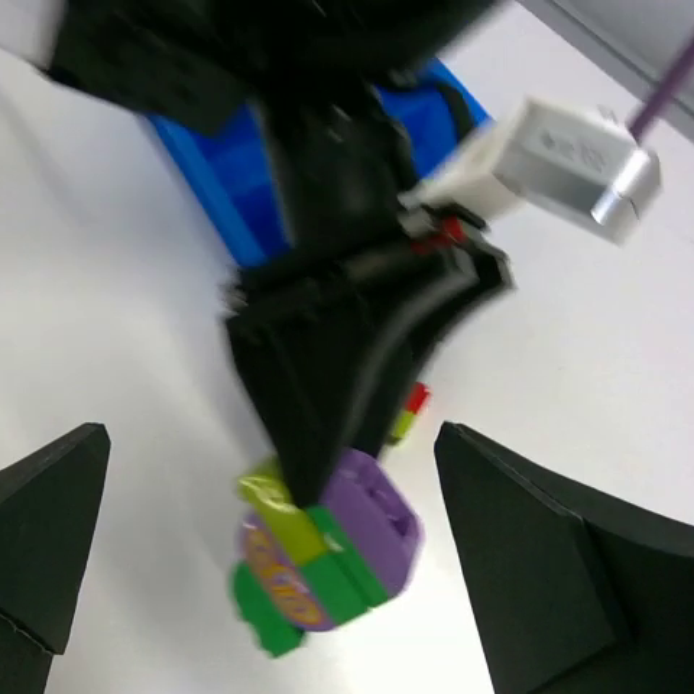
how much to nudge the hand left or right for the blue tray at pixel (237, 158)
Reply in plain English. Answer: The side offset from the fingertips to the blue tray at pixel (237, 158) works out to 3.1 cm left.
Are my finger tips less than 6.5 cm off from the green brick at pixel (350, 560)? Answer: nope
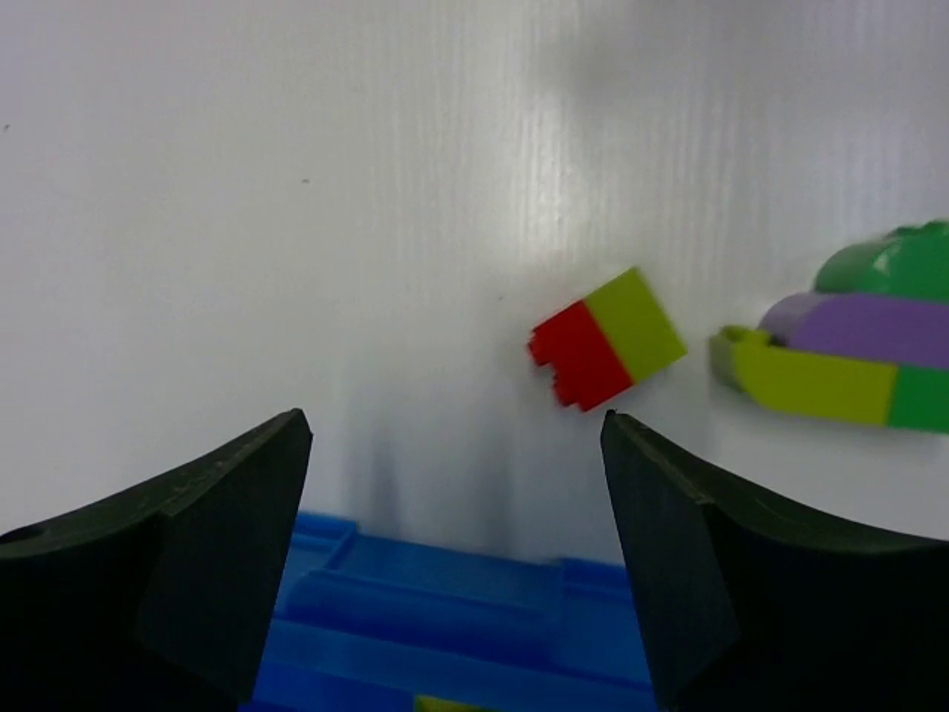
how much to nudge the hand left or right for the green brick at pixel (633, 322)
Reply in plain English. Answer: The side offset from the fingertips to the green brick at pixel (633, 322) works out to 5.5 cm right.
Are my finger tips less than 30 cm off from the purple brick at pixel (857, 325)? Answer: yep
